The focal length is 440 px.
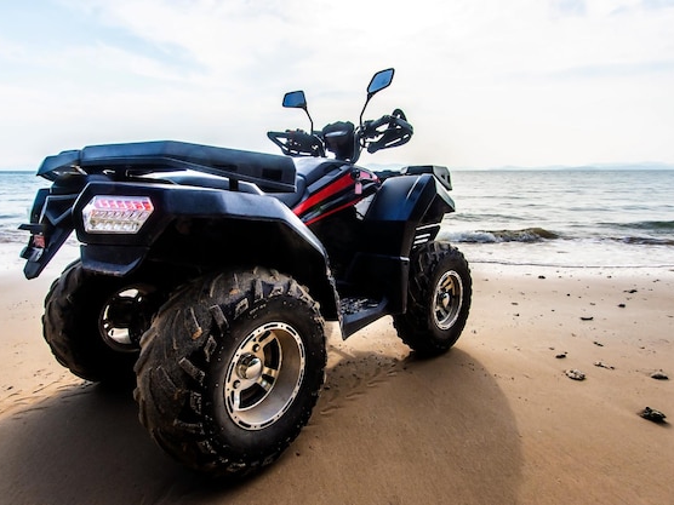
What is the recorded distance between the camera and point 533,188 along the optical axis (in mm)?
41057

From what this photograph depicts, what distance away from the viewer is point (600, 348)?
357 centimetres

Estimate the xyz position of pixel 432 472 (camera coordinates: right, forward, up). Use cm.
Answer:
(41, 194, -96)

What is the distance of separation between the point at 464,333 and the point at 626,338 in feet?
4.40

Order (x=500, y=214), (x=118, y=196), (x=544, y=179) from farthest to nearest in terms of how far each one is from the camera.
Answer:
(x=544, y=179), (x=500, y=214), (x=118, y=196)

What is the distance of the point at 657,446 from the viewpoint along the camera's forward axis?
219 cm

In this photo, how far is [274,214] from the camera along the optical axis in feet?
5.78

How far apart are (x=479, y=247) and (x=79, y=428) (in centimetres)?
954

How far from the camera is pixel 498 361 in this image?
3.24 m

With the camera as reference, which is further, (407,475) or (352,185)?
(352,185)

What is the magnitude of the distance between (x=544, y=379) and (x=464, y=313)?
28.3 inches

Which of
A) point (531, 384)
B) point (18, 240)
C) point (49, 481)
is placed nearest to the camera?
point (49, 481)

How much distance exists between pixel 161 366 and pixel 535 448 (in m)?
1.75

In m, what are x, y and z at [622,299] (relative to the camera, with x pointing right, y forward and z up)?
(3.29, 5.17, -0.54)

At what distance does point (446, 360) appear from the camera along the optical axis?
3.22m

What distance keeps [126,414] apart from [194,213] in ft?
4.77

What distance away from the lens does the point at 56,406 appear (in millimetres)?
2470

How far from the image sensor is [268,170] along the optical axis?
1846 millimetres

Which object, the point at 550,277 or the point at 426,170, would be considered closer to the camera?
the point at 426,170

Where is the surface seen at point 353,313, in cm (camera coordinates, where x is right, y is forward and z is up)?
(10, 269, -37)

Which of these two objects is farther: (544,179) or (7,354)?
(544,179)

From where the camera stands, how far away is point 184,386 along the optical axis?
150 centimetres

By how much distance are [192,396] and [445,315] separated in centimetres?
232
